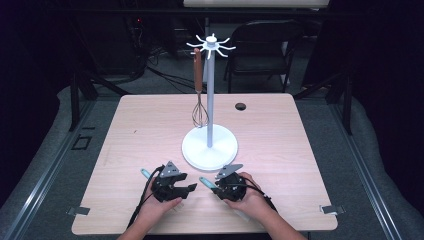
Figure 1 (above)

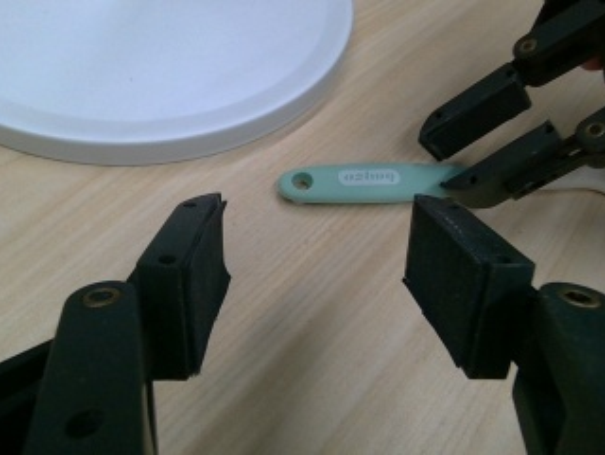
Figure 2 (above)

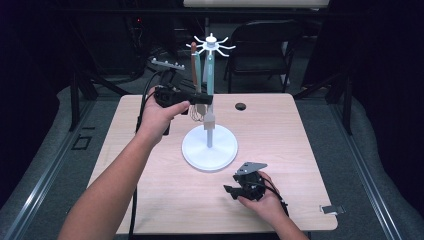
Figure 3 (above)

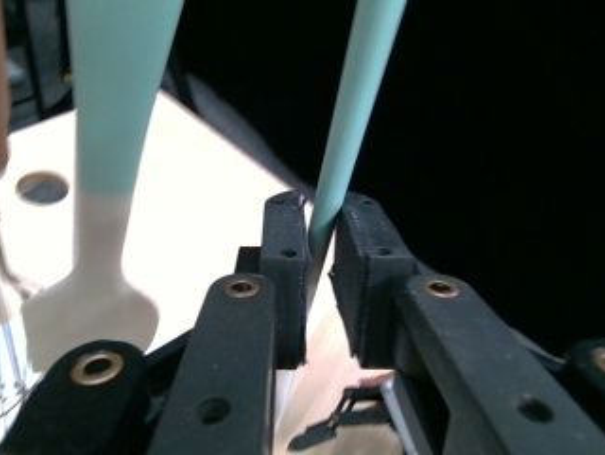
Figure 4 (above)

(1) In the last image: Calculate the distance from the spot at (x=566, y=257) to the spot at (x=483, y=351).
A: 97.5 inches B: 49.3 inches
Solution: B
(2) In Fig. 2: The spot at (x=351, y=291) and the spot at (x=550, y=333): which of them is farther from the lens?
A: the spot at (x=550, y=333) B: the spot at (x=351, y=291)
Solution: B
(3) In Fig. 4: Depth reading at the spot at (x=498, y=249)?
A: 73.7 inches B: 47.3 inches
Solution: B
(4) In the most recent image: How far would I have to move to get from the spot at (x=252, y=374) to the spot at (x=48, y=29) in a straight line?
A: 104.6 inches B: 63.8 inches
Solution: B
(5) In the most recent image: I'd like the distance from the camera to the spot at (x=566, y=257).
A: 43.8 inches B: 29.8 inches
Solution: A
